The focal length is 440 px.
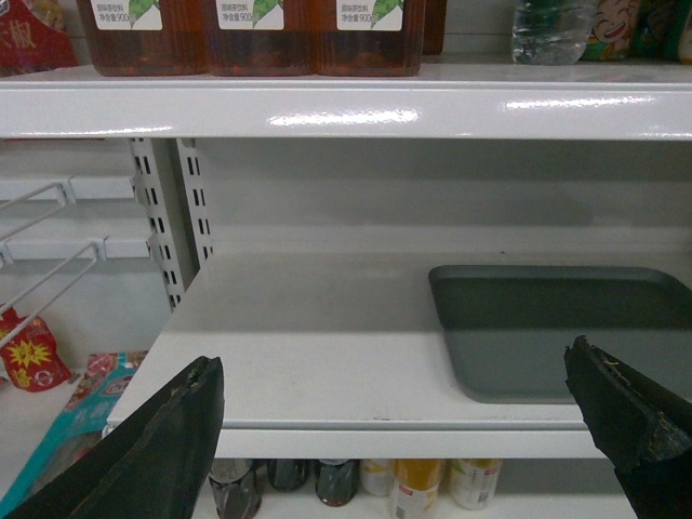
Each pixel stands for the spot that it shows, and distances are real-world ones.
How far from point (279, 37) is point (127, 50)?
10.3cm

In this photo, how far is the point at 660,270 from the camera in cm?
61.1

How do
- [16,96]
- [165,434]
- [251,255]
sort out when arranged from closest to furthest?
[165,434], [16,96], [251,255]

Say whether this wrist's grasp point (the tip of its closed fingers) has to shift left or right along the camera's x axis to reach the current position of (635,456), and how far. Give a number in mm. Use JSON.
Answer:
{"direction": "right", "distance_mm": 43}

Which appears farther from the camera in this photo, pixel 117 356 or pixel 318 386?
pixel 117 356

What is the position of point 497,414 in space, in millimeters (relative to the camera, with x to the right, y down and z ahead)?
(131, 138, 403)

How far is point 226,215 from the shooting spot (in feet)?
2.164

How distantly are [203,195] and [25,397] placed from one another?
0.466 m

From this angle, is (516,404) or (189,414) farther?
(516,404)

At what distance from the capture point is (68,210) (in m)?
0.620

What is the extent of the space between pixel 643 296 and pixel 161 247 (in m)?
0.696

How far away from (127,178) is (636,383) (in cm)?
65.5

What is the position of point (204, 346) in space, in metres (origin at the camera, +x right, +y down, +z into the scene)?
(-0.171, 0.091, 0.493)

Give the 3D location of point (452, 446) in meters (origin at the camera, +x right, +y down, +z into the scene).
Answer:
(0.087, 0.163, 0.395)

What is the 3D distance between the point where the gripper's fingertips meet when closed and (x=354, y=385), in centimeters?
35.1

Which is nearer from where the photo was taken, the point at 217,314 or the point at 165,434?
the point at 165,434

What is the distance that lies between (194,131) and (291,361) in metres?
0.292

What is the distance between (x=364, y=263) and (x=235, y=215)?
0.209 m

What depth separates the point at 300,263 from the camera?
0.662 metres

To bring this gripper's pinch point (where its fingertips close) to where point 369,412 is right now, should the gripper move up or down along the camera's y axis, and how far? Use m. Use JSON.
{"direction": "down", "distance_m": 0.114}

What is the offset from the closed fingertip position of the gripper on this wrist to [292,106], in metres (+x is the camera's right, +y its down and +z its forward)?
(-0.042, -0.107, 0.131)

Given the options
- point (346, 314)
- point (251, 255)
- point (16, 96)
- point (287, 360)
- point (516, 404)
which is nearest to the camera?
point (16, 96)

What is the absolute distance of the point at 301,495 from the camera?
63.0cm

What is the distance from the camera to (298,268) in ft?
2.128

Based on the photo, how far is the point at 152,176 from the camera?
0.621m

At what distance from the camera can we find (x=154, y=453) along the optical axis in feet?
0.240

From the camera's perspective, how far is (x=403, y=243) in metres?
0.681
